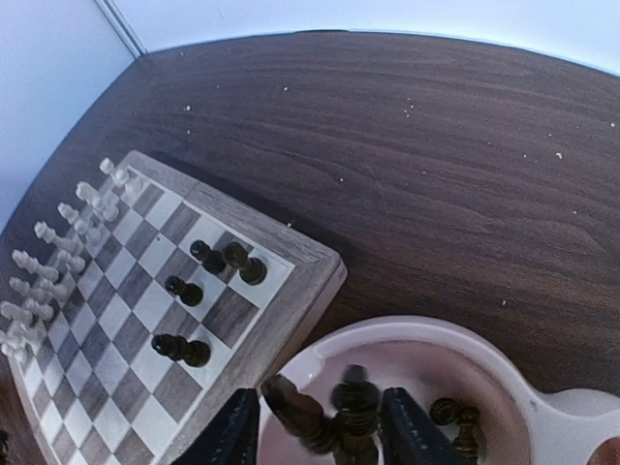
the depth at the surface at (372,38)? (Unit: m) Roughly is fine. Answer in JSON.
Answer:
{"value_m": 0.36}
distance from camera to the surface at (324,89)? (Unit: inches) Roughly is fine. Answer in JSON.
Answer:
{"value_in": 13}
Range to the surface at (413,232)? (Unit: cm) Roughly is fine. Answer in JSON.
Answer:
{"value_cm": 21}
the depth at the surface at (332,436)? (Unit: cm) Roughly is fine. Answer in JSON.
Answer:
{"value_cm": 9}
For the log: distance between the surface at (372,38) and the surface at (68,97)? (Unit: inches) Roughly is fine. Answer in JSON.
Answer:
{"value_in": 25}
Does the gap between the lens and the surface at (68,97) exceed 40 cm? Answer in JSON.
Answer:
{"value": true}
